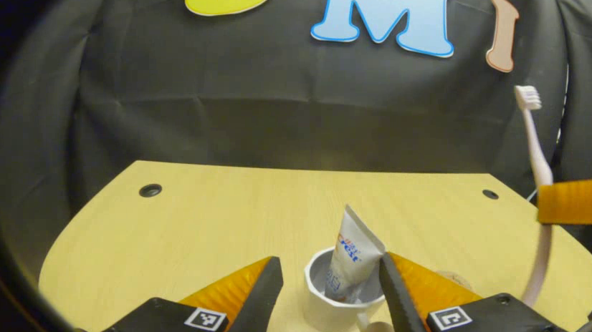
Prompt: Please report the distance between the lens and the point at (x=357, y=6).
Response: 0.398 metres

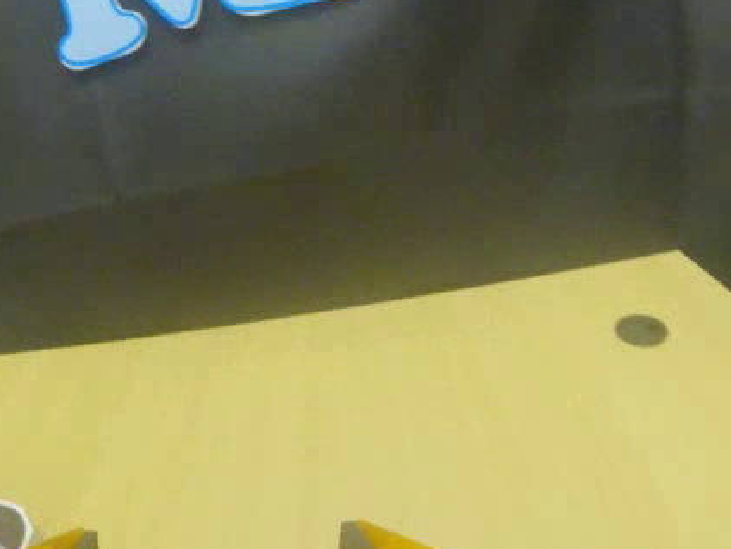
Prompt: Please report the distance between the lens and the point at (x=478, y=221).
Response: 0.615 metres

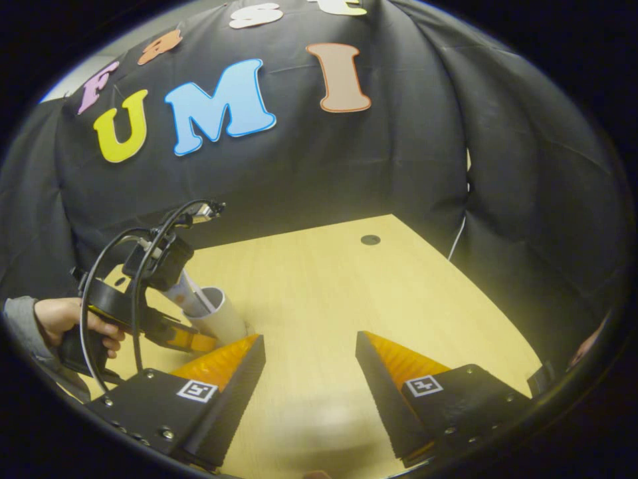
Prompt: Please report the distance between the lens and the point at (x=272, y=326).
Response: 0.374 metres

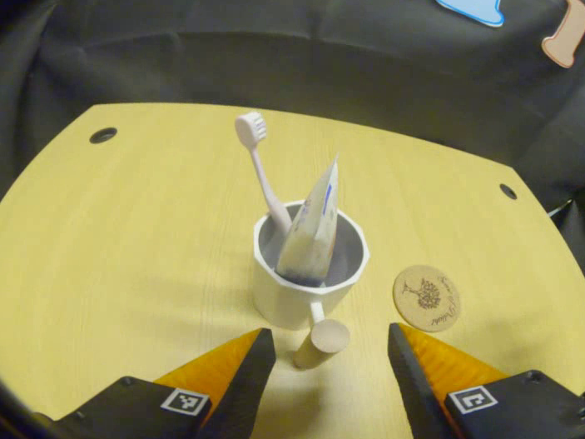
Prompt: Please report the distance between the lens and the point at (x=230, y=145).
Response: 0.420 metres

